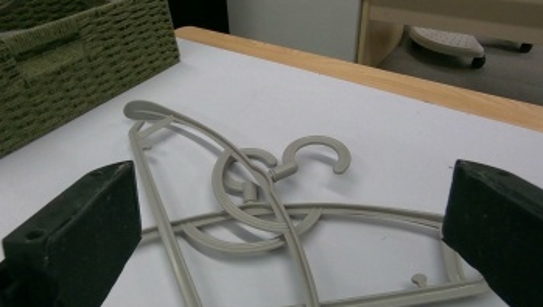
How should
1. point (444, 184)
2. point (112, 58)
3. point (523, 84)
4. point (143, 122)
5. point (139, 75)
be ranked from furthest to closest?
point (523, 84) → point (139, 75) → point (112, 58) → point (143, 122) → point (444, 184)

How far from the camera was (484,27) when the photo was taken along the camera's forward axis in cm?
121.6

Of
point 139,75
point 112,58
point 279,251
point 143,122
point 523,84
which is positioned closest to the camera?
point 279,251

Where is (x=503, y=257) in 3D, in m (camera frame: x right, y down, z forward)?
(0.052, 0.024, 0.078)

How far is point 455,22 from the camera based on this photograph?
1.258 metres

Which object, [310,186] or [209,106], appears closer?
[310,186]

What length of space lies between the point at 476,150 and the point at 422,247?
5.67 inches

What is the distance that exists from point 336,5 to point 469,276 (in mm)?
1405

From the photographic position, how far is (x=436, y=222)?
27.3 cm

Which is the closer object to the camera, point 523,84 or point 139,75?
point 139,75

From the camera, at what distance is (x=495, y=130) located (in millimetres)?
371

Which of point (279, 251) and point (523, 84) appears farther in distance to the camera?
point (523, 84)

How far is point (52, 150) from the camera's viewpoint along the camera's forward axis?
38.9 centimetres

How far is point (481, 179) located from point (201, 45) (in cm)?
58.6

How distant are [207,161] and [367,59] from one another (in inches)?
55.35

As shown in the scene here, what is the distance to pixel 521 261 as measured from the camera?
7.3 cm

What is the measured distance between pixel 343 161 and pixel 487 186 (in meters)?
0.247

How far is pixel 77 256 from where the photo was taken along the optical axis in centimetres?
6.2

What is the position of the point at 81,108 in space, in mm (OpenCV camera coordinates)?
(-254, -60, 441)

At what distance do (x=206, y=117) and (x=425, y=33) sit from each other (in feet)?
5.449

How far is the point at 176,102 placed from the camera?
459 mm

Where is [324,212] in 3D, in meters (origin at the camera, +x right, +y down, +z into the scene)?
(0.045, 0.051, 0.291)

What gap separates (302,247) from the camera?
0.895ft
